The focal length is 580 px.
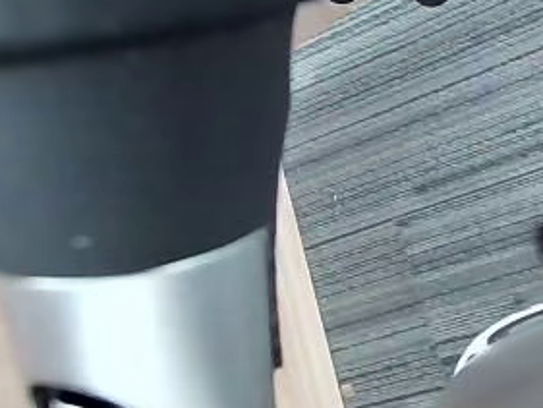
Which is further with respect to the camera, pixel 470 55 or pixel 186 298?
pixel 470 55

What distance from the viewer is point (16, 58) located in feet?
0.167

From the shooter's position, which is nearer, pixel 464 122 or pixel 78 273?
pixel 78 273

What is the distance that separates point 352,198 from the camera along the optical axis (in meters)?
0.659

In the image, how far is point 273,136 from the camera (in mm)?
70

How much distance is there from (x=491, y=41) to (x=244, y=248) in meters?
0.594

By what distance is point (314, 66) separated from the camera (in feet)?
2.255

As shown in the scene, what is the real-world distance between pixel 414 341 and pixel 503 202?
0.572 feet

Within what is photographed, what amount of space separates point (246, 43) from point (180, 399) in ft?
0.128

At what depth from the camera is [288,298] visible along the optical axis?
2.166ft

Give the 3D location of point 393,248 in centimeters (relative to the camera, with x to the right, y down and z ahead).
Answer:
(13.2, 4.8, 63.4)

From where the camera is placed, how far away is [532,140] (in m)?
0.563

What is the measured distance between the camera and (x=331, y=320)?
669mm

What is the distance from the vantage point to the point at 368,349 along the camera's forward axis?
646 mm

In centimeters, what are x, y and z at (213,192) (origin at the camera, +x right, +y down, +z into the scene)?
(-0.6, -0.1, 6.3)

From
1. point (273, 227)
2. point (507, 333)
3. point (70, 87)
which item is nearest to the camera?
point (70, 87)

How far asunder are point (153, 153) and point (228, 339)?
0.076 ft

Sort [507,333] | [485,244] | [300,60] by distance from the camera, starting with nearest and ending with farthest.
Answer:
[507,333] → [485,244] → [300,60]

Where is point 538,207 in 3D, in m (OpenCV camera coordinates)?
(0.266, 0.005, 0.560)

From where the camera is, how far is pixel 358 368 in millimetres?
651

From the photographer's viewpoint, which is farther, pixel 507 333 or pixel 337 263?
pixel 337 263

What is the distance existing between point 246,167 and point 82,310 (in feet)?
0.072

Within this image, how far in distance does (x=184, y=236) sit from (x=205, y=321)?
10 mm
